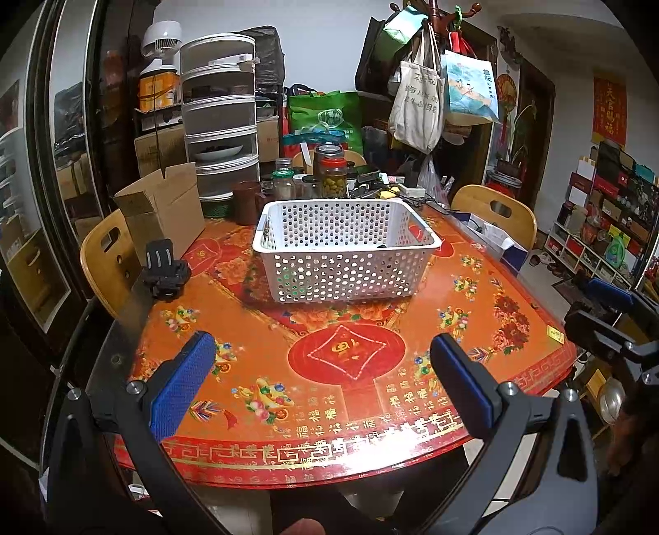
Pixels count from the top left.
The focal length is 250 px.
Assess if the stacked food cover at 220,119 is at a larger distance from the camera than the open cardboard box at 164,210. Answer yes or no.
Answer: yes
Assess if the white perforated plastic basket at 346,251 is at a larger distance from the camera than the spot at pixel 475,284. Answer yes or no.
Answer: no
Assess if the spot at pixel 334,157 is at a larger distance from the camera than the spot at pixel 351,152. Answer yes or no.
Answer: no
